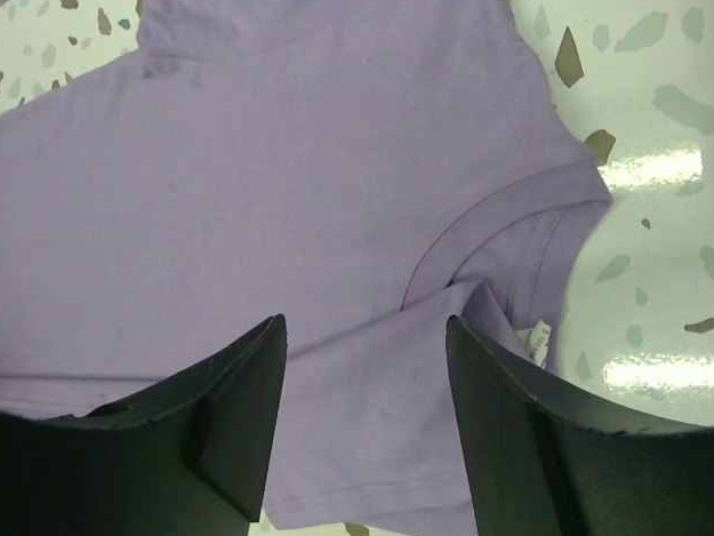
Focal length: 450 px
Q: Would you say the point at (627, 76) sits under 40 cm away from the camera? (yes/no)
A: Yes.
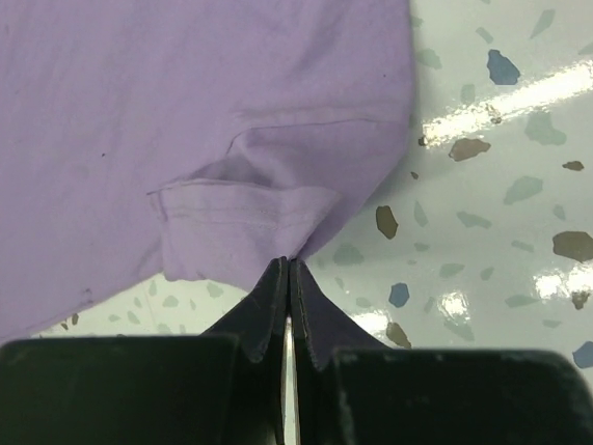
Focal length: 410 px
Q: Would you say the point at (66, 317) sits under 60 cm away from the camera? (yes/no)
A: Yes.
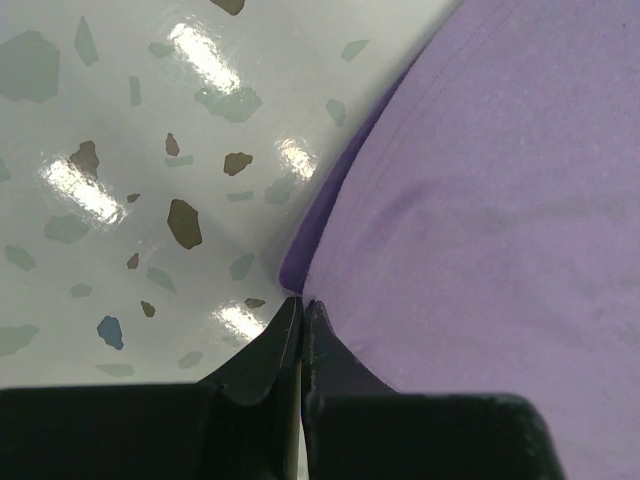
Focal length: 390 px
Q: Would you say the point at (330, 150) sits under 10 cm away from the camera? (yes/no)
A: No.
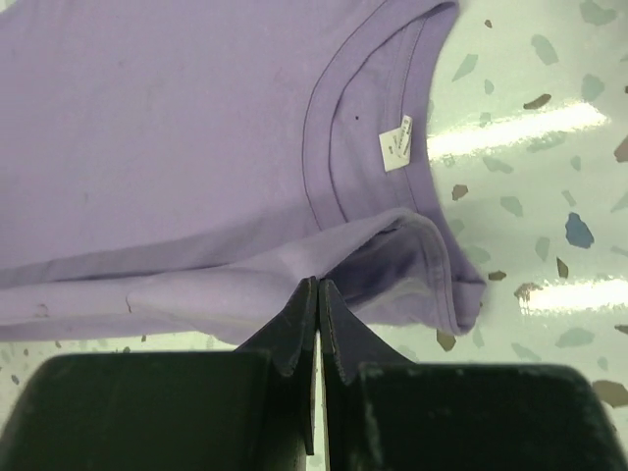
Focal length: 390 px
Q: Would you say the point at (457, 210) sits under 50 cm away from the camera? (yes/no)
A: Yes.
